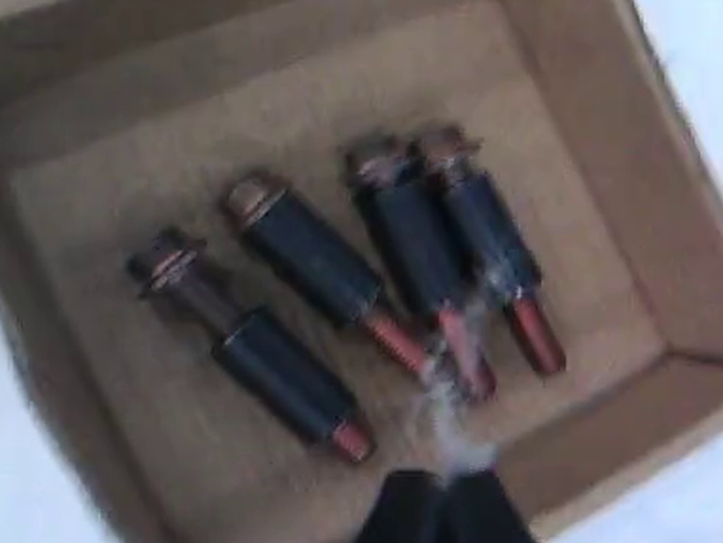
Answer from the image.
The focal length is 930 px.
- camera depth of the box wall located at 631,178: 23.9 cm
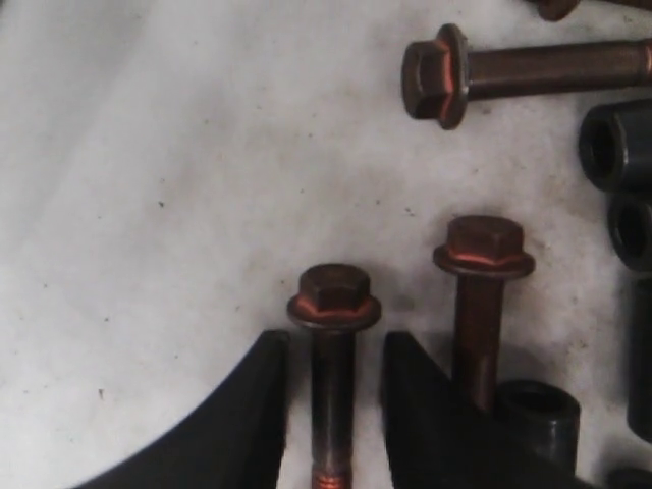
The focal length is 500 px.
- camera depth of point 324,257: 11.7 cm
